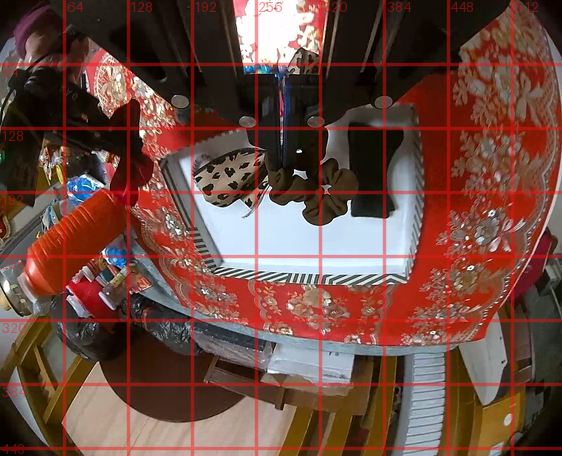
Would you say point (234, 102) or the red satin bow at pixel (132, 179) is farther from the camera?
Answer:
The red satin bow at pixel (132, 179).
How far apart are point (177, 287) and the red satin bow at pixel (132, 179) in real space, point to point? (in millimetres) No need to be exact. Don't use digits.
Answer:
Four hundred seventy-five millimetres.
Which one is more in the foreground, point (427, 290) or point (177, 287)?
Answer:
Point (427, 290).
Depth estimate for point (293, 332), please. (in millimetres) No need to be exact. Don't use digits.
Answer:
Four hundred seventy-seven millimetres.
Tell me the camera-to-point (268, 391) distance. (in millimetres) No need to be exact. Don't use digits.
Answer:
Six hundred eighty millimetres.
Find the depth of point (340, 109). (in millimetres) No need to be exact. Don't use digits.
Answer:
Sixty-nine millimetres.
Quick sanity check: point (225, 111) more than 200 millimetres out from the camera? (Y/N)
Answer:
N.
